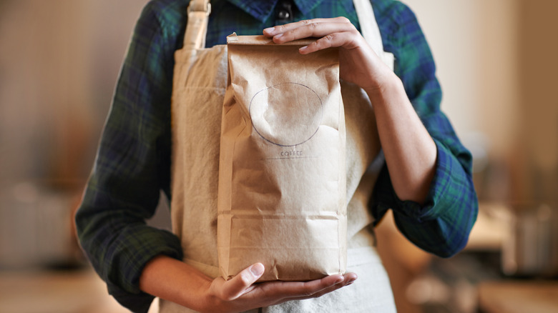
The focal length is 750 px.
Which is farther away in this picture, point (248, 96) or point (152, 126)? Tell me briefly.
Answer:
Ranking point (248, 96) and point (152, 126) by depth, the farther comes out as point (152, 126).
Could you estimate how far the brown paper bag at (282, 163) is from the camera? Tell me briefly.
Answer:
The brown paper bag at (282, 163) sits 88.5 cm from the camera.
Point (163, 181) is how far from the camera? Tell me briefly.
Answer:
The z-distance from the camera to point (163, 181) is 116.2 cm.
How far from the camera would you say point (413, 191) is? Tell me briefly.
Answer:
Along the camera's viewing axis, point (413, 191) is 102.9 cm out.
From point (413, 191), how far is the brown paper bag at (282, 163)? Tell me briefly.
Answer:
Measured point to point, point (413, 191) and the brown paper bag at (282, 163) are 23.5 cm apart.
how far apart point (163, 181) and point (152, 126)
Tell me briefly.
Answer:
Between point (163, 181) and point (152, 126), the distance is 11.0 cm.
